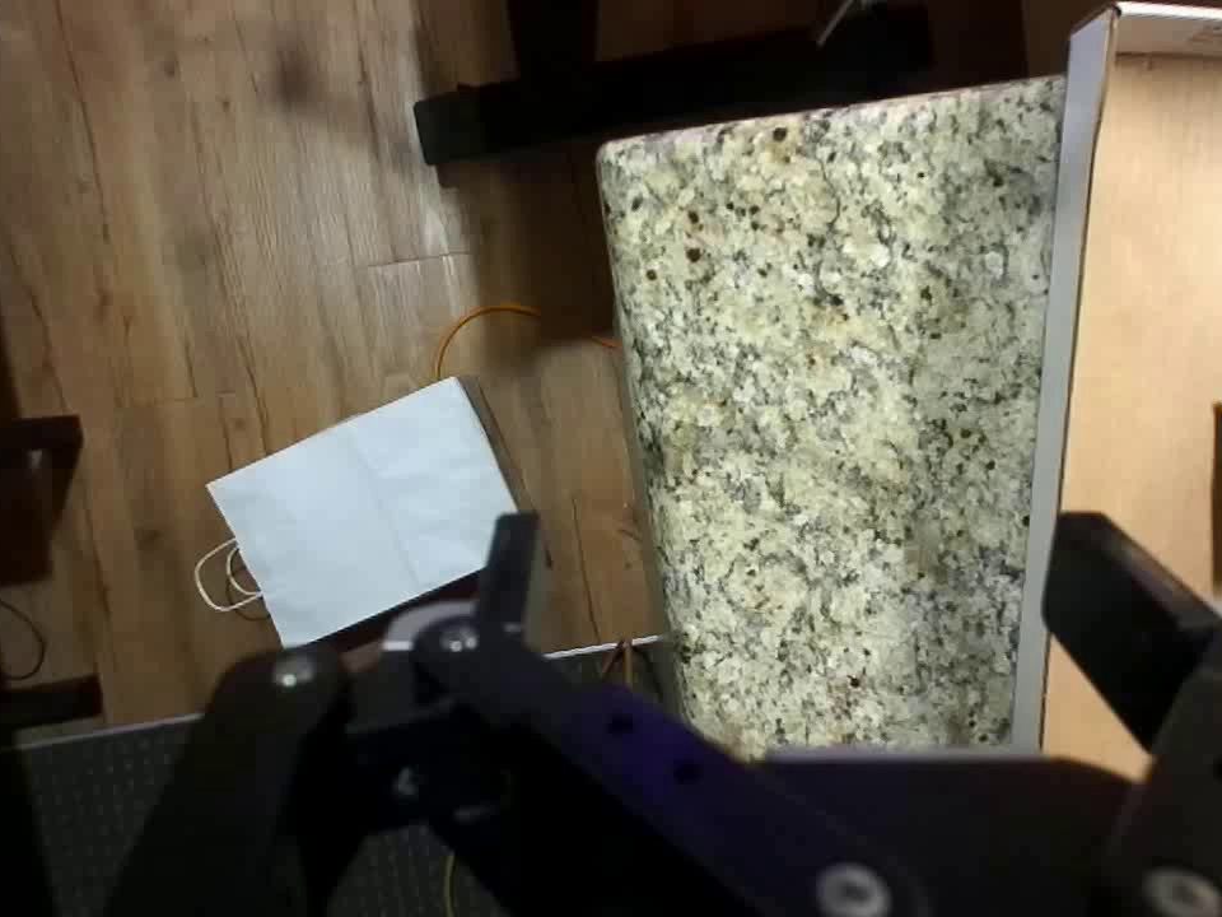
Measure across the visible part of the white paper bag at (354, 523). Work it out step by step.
Actual size ≈ 35.6 cm
Opposite edges: (246, 568), (503, 462)
Apparent size = sqrt((503 - 246)^2 + (568 - 462)^2) = 278 px
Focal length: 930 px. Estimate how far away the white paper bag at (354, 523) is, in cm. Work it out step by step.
Distance from the camera = focal length * actual size / apparent size = 930 * 35.6 / 278 = 119.1 cm
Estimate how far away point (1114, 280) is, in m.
0.45
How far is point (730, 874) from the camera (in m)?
0.07
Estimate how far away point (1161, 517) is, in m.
0.46
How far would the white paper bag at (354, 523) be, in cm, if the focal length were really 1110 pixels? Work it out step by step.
Distance from the camera = focal length * actual size / apparent size = 1110 * 35.6 / 278 = 142.1 cm
